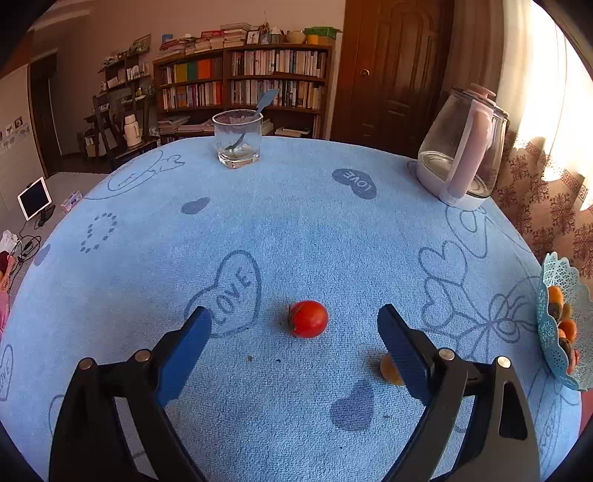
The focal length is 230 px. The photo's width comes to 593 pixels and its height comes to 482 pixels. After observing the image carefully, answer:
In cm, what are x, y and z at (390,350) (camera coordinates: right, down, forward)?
(4.5, 5.0, 9.2)

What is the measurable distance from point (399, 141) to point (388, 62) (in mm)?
693

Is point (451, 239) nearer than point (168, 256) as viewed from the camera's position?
No

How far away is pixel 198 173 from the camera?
0.976 ft

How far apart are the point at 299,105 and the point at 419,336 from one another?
1.807m

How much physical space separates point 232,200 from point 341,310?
17.0 centimetres

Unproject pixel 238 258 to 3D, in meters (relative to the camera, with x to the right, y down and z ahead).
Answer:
(-0.049, 0.013, 0.195)

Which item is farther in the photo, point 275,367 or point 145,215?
point 145,215

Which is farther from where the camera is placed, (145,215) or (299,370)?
(145,215)

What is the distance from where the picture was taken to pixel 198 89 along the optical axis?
5.092 ft

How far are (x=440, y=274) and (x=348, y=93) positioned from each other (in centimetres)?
180.8

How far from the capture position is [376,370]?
0.135 m

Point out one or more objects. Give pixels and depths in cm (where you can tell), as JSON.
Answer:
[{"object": "red tomato-like fruit", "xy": [308, 319], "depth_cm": 14.2}, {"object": "kettle", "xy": [460, 155], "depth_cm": 22.3}, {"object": "small orange-brown fruit", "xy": [390, 369]}]

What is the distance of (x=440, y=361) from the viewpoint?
0.063 m

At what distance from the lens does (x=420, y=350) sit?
0.233 feet

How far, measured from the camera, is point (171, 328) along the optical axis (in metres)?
0.144

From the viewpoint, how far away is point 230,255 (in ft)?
0.648

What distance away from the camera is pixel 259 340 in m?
0.148
